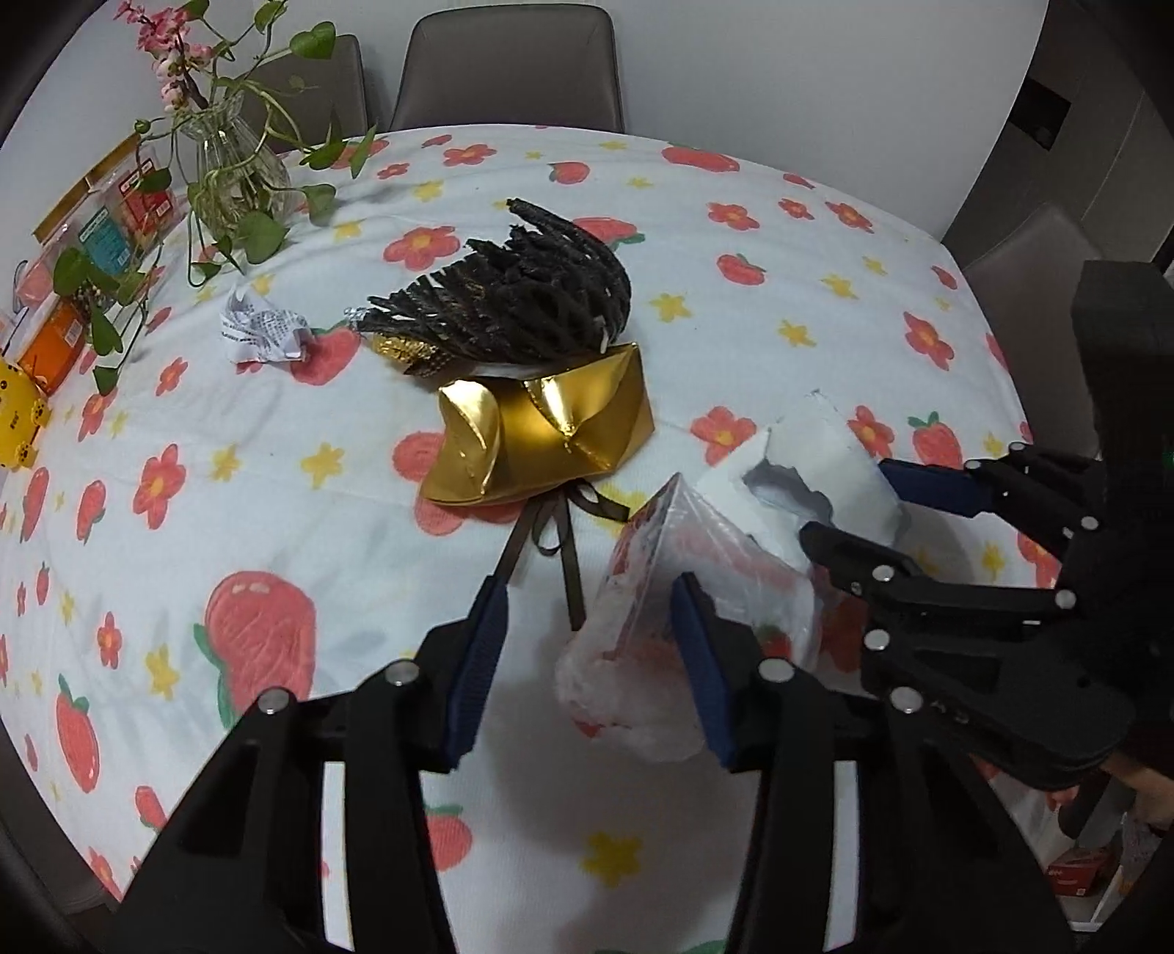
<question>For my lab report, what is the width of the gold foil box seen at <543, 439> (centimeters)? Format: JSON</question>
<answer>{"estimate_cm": 4.4}</answer>
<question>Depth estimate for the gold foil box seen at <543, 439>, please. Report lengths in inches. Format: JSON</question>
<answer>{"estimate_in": 6.8}</answer>
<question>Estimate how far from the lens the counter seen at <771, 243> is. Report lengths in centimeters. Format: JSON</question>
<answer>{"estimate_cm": 29.3}</answer>
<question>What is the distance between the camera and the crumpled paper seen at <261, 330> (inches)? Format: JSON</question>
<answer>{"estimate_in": 8.0}</answer>
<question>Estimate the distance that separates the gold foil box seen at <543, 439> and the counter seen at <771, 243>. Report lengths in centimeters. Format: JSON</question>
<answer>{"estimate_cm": 25.8}</answer>
